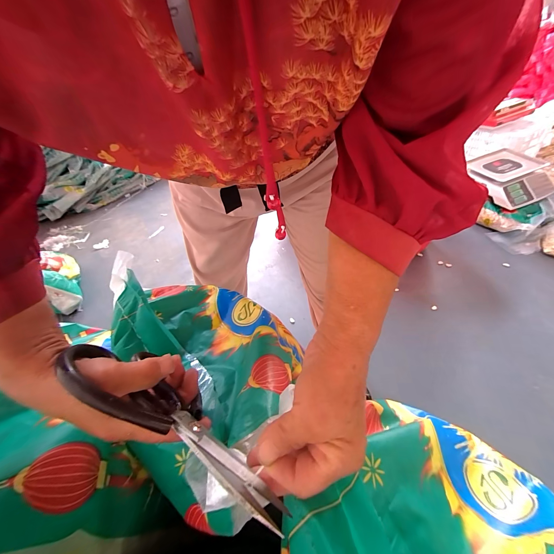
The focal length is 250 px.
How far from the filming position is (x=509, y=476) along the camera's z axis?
25.3cm

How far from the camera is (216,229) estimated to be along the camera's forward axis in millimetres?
525

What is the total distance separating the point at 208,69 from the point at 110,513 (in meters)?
0.389

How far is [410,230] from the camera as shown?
0.176 m

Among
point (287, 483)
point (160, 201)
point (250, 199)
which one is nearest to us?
point (287, 483)

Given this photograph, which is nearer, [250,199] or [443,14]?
[443,14]

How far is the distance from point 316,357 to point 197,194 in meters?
0.407

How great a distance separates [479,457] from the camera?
273 mm

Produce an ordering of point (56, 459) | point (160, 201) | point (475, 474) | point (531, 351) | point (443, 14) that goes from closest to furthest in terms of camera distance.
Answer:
point (443, 14) → point (56, 459) → point (475, 474) → point (531, 351) → point (160, 201)

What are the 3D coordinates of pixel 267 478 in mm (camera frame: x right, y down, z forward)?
(-7, 148, 180)

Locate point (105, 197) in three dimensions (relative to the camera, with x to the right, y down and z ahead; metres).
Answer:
(-1.384, -0.645, 1.989)

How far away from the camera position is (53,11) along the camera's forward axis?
0.129 m

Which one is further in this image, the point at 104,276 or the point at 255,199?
the point at 104,276

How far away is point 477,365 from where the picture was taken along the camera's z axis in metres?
0.799

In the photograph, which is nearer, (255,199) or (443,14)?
(443,14)

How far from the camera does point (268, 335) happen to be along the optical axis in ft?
1.144

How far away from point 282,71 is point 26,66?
146mm

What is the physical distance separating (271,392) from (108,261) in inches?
65.73

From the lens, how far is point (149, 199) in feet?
6.634

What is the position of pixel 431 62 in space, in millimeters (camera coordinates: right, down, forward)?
(89, -124, 142)

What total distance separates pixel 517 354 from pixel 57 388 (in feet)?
3.772

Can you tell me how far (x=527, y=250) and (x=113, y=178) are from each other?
8.835ft

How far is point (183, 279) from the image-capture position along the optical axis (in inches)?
48.41
